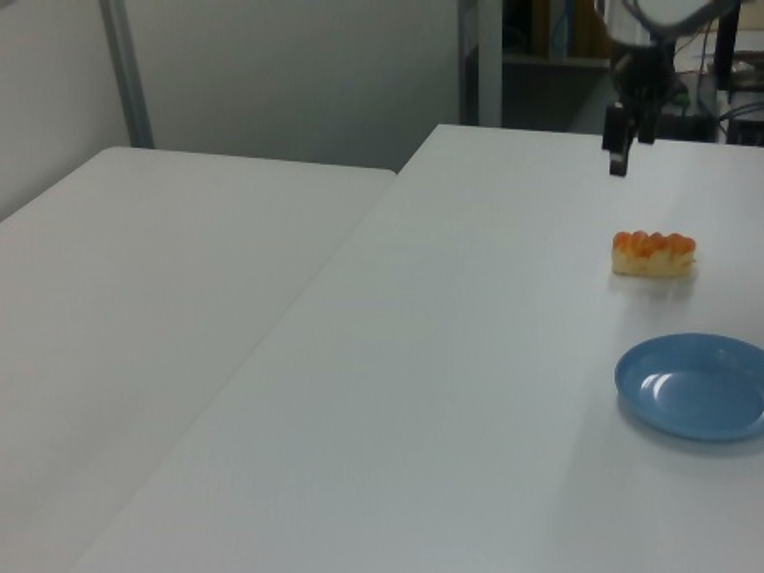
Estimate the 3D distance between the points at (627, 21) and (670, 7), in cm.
14.4
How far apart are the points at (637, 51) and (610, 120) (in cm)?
8.2
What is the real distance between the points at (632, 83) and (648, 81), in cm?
1.9
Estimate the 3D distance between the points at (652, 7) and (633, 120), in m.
0.227
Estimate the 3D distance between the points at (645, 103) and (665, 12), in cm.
21.3
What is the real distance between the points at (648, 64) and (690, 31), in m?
0.150
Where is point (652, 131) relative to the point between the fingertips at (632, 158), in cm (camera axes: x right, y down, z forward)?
2.9, -3.7, 1.0
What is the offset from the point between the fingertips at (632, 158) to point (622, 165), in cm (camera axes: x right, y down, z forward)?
-2.4, 1.9, -4.6
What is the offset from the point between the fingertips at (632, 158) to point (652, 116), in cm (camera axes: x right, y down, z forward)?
2.6, -5.4, -0.2
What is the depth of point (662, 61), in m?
1.202
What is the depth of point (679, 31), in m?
1.057
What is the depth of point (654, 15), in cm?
105.1
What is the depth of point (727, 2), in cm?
100.7
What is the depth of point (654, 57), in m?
1.196
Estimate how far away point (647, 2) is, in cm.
104.5
